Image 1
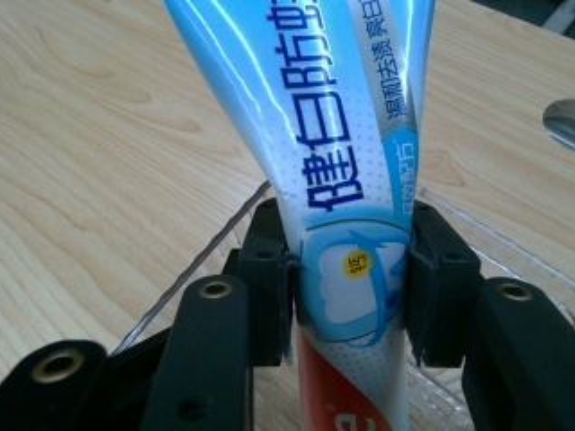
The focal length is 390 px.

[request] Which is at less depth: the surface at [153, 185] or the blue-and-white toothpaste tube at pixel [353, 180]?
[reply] The blue-and-white toothpaste tube at pixel [353, 180].
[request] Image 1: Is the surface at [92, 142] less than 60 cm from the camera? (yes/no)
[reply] Yes.
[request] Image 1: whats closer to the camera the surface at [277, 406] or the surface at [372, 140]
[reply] The surface at [372, 140].
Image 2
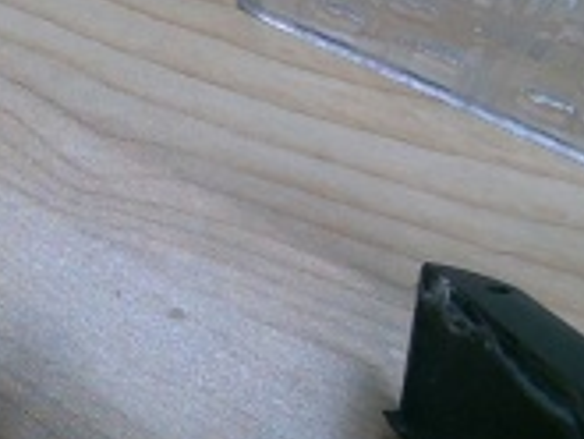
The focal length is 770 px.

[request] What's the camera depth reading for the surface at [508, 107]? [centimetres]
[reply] 14.0 cm.
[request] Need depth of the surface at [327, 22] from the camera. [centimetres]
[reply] 14.4 cm.
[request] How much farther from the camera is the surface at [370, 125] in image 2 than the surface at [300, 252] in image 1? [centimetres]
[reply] 5.8 cm.
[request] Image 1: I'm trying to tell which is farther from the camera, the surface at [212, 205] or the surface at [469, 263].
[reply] The surface at [212, 205].
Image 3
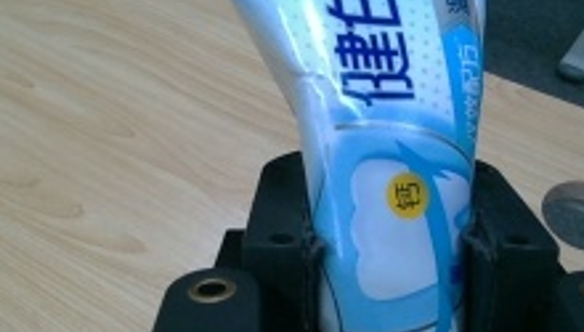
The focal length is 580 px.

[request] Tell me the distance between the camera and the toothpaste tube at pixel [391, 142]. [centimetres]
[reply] 8.3 cm.
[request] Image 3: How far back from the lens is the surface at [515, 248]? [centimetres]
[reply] 7.4 cm.
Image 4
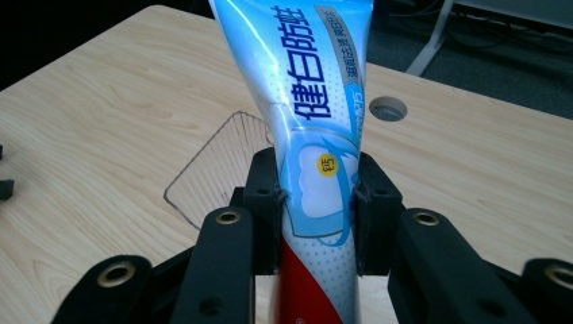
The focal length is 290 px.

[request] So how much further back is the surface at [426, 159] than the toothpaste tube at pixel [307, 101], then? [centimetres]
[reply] 25.1 cm.
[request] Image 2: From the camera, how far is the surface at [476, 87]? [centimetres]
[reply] 14.0 cm.
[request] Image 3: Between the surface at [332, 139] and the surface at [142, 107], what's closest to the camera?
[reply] The surface at [332, 139].
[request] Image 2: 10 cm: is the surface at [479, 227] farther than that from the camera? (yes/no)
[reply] Yes.
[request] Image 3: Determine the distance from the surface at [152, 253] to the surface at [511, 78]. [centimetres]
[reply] 114.7 cm.
